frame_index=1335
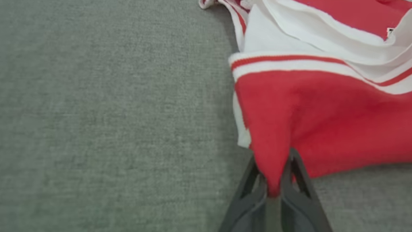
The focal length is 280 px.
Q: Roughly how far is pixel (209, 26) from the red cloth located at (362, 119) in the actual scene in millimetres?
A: 112 mm
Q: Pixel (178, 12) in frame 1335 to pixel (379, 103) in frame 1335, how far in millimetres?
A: 138 mm
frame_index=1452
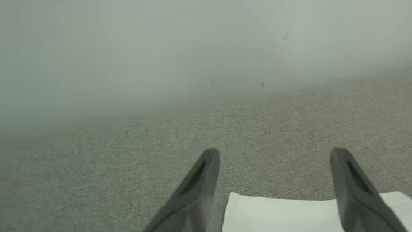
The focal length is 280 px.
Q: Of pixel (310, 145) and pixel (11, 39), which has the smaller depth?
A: pixel (310, 145)
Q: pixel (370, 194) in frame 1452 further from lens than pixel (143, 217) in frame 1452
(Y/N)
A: N
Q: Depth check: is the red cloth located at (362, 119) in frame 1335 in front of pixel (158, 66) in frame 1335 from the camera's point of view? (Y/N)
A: Y
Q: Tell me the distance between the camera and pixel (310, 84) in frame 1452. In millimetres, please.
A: 499 mm
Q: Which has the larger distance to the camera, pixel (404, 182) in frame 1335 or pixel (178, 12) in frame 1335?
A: pixel (178, 12) in frame 1335
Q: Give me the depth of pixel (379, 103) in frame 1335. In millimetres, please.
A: 115 mm
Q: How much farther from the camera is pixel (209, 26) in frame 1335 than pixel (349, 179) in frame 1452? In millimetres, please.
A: 105 mm
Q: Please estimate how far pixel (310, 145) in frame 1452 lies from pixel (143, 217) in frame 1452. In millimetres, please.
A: 149 mm
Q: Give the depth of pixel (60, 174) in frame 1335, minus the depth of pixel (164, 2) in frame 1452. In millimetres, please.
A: -242 mm
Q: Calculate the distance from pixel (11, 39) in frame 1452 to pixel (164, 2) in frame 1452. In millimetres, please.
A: 160 mm
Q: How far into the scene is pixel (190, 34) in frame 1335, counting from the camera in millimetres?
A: 174 mm
